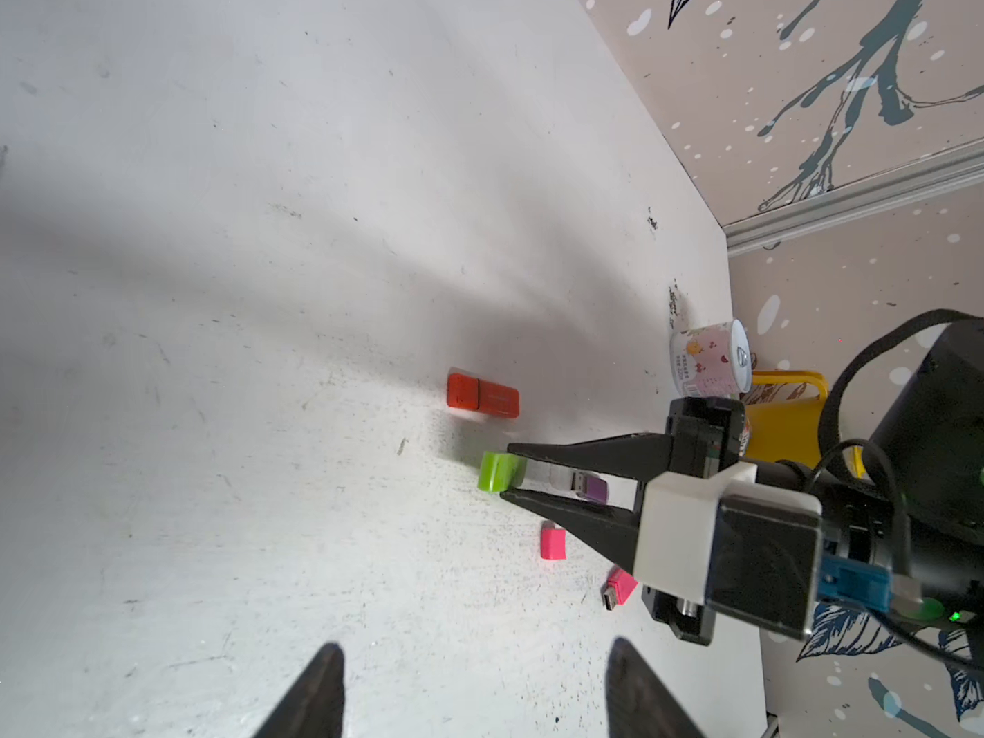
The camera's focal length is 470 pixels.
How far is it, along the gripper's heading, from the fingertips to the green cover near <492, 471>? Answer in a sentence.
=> The along-axis distance from the fingertips to the green cover near <492, 471> works out to 13.2 centimeters.
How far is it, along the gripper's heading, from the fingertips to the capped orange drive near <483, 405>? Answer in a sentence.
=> The along-axis distance from the fingertips to the capped orange drive near <483, 405> works out to 16.5 centimeters.
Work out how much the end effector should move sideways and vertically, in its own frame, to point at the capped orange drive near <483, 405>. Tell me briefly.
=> It's 0.6 centimeters right and 3.2 centimeters down.
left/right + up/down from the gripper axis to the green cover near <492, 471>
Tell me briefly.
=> Go 1.0 centimeters right and 5.0 centimeters down.
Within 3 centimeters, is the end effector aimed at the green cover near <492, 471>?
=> no
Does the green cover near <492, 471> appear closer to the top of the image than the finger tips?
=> Yes.
